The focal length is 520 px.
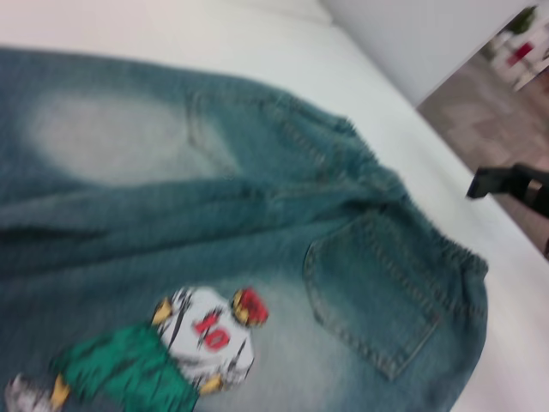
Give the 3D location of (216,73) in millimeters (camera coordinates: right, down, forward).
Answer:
(-48, -127, 487)

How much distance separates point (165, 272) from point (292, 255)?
0.390 feet

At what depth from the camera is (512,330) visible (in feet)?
1.815

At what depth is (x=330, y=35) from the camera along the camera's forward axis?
2.727 feet

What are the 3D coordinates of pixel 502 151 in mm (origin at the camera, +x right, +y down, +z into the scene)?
(1717, -429, 3878)

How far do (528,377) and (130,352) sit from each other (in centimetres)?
42.1

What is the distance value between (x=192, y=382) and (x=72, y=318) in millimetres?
67

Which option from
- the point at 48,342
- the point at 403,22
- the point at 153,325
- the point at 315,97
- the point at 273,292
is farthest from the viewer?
the point at 403,22

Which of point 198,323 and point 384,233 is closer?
point 198,323

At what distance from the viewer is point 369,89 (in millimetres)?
779

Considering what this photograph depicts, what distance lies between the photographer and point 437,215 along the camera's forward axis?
626 mm

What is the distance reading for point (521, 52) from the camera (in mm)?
5371

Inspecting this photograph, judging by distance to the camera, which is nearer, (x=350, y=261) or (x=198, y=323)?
(x=198, y=323)

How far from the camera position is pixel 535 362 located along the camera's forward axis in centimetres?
53.8

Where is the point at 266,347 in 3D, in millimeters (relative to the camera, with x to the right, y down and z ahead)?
(-1, 81, 308)

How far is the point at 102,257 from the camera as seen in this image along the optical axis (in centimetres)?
25.7

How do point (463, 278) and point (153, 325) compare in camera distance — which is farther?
point (463, 278)

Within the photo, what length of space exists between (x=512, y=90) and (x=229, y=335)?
236.89 inches

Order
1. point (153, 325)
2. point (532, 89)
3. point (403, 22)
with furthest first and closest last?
point (532, 89) > point (403, 22) > point (153, 325)

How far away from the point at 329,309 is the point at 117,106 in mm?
206

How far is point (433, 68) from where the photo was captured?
873mm

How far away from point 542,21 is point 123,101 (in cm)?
584.0

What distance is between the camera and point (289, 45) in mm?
682
